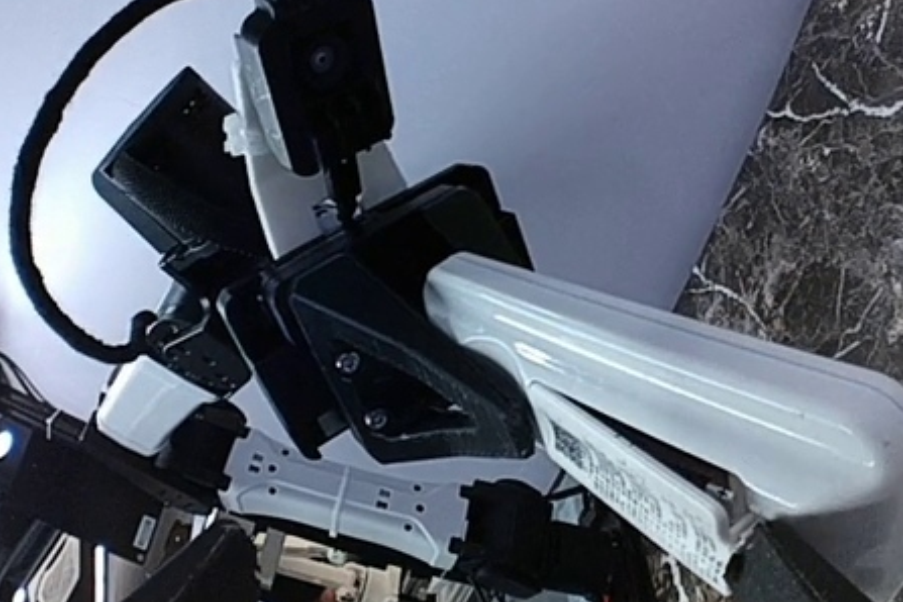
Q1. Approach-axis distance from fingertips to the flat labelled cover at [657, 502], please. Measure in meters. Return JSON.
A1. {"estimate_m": 0.018}

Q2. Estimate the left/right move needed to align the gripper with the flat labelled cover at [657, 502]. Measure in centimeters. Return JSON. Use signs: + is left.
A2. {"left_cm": -2.8}

